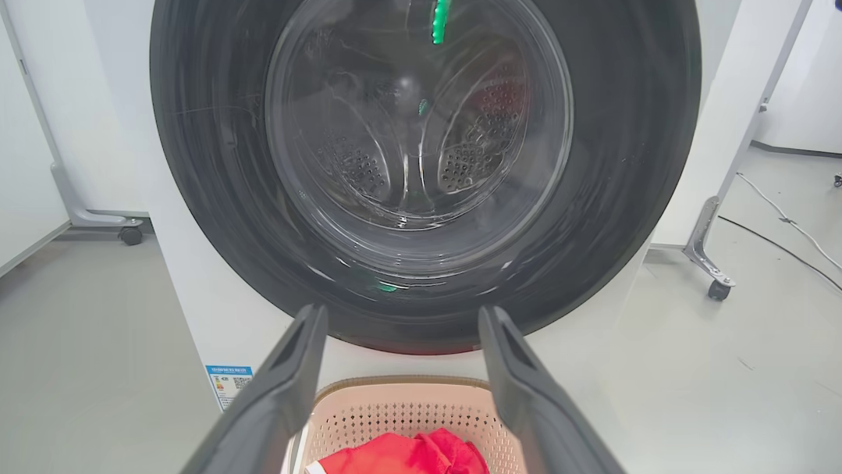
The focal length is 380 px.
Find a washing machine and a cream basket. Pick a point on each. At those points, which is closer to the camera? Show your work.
Washing machine: pixel (408, 138), depth: about 40.8 cm
Cream basket: pixel (405, 406), depth: about 54.1 cm
Compare the depths: 40.8 < 54.1
Answer: washing machine
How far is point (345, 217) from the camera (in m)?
0.448
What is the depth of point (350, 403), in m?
0.524
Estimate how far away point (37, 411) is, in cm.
59.4
